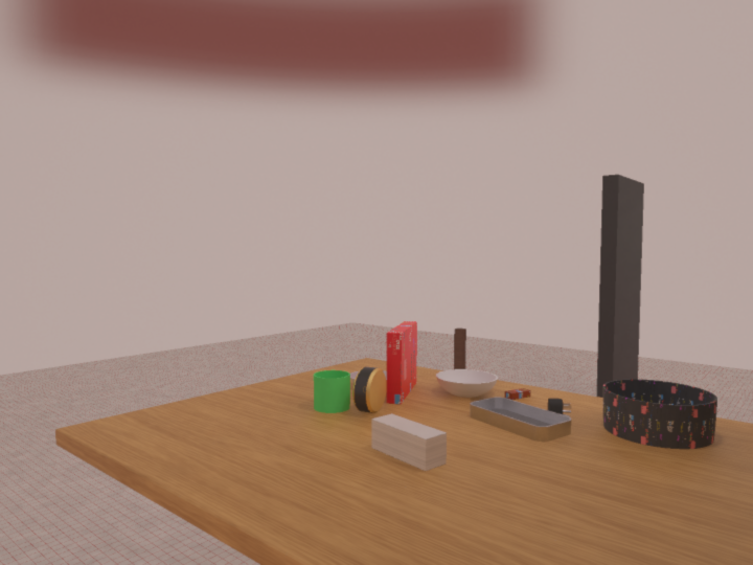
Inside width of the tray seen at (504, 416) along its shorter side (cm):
8.2 centimetres
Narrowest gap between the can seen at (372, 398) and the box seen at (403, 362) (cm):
2.1 centimetres
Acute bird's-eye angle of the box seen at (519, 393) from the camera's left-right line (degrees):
29 deg
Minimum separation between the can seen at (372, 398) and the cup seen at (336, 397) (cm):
2.4 centimetres
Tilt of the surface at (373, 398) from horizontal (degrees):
89 deg
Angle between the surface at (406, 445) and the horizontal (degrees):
90 deg
